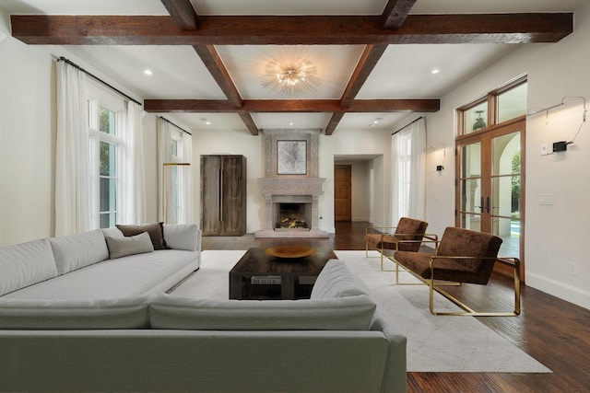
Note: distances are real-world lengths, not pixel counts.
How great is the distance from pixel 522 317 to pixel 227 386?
9.38 ft

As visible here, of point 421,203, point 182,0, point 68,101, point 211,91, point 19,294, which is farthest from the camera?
point 421,203

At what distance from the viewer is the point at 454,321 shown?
240 cm

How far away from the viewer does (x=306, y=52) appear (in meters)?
3.49

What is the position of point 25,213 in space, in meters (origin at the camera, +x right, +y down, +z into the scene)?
(-2.98, 0.18, 2.94)

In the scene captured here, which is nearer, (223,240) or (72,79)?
(72,79)

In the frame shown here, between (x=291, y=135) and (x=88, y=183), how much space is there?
200 inches

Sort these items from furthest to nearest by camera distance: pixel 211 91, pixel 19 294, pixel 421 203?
pixel 421 203 > pixel 211 91 > pixel 19 294

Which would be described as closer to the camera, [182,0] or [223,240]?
[182,0]

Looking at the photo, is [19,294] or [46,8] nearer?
[19,294]

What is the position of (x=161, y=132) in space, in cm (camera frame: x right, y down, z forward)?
(-290, -140, 578)

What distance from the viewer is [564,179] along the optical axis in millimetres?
2924

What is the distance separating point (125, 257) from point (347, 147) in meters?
6.20

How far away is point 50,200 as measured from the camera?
3.23 meters

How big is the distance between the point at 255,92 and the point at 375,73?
2.14 meters

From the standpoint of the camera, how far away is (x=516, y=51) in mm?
3494

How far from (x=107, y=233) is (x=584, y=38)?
5570 millimetres

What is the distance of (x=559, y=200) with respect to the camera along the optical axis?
2984 millimetres

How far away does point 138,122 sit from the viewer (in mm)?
4965

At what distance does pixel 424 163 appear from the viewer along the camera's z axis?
5895 mm

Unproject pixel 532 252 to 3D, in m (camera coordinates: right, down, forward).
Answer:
(2.96, 0.70, 3.31)

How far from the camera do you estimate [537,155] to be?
3.25 metres

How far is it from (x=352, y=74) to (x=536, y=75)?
2.27 m
